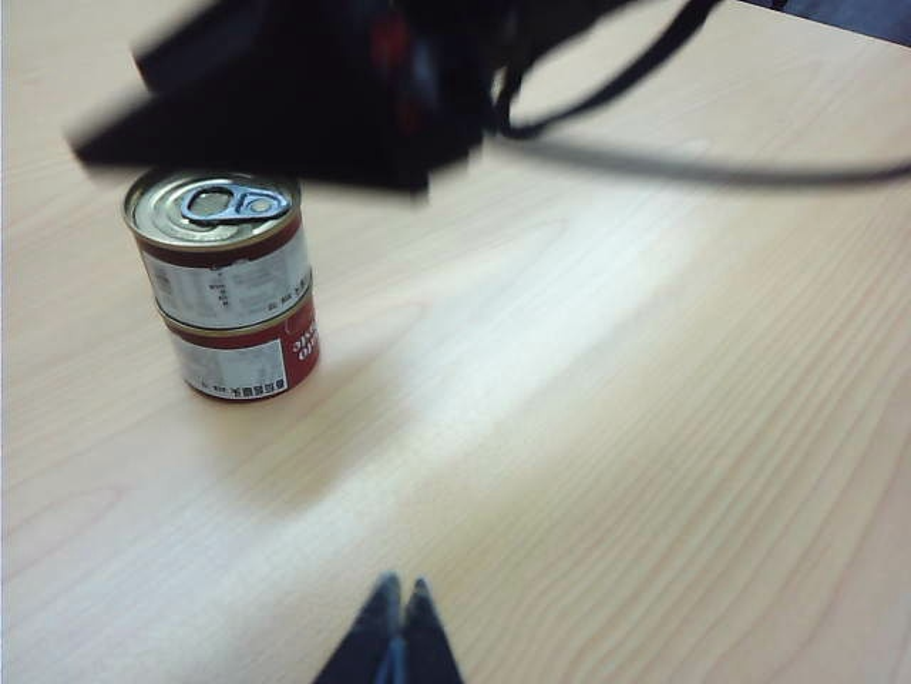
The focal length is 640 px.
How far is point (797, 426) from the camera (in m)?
0.260
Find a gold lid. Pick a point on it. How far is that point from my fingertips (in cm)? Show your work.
Where the fingertips would meet: pixel (404, 603), depth: about 9.5 cm
Gold lid: pixel (175, 210), depth: about 21.4 cm
Forward = object depth - fingertip depth = 21.4 - 9.5 = 11.9 cm
Right of the fingertips: about -8.7 cm
Down from the fingertips: about -8.2 cm
Straight-line distance = sqrt(forward^2 + right^2 + down^2) = sqrt(11.9^2 + (-8.7)^2 + (-8.2)^2) = 16.9 cm
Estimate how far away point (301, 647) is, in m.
0.189
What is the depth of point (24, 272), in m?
0.303
